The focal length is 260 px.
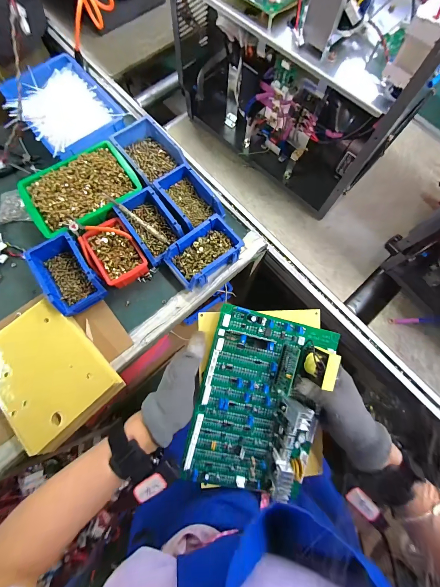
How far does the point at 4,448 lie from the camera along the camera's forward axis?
51.2 cm

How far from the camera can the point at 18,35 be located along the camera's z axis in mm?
518

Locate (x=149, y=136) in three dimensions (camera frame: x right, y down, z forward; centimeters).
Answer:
(-19.1, -42.2, 69.8)

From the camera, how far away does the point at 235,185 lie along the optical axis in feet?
2.343

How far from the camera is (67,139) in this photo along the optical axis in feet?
2.177

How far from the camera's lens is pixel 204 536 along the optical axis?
318 mm

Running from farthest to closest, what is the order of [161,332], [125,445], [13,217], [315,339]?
[13,217], [161,332], [315,339], [125,445]

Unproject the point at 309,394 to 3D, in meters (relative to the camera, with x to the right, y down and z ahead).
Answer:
(0.118, 0.134, 0.343)

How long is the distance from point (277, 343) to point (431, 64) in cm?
41.9

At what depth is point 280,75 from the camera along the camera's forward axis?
0.538 m

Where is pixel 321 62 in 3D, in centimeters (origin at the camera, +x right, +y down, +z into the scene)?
(18.0, -40.8, 45.9)

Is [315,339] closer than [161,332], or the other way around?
[315,339]

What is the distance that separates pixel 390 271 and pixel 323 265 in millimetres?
173

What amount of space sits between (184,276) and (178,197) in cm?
21.5

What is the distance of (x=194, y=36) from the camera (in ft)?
2.205

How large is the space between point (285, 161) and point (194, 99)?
1.011ft

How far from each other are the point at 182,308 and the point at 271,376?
29.6cm

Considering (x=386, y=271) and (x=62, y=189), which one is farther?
(x=386, y=271)

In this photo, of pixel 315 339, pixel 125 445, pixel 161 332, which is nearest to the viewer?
pixel 125 445

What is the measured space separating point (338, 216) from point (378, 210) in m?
0.101

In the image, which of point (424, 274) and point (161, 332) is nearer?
point (161, 332)

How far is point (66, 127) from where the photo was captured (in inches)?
26.67

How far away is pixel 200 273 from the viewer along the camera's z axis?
555 mm
